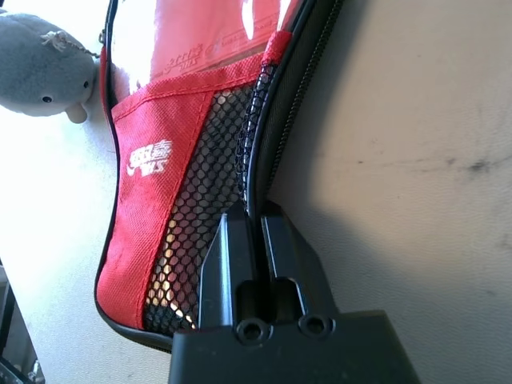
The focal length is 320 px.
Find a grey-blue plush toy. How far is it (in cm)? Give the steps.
Pixel: (46, 68)
Endpoints: (36, 115), (50, 24)
Size in pixels = √((50 - 36)² + (115 - 24)²) = 92 px
True size ≈ 6.9 cm
Distance = focal length · true size / size in pixels = 320 · 6.9 / 92 = 24.0 cm
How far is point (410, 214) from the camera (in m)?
0.107
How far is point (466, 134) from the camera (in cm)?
10.0
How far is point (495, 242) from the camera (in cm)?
9.2
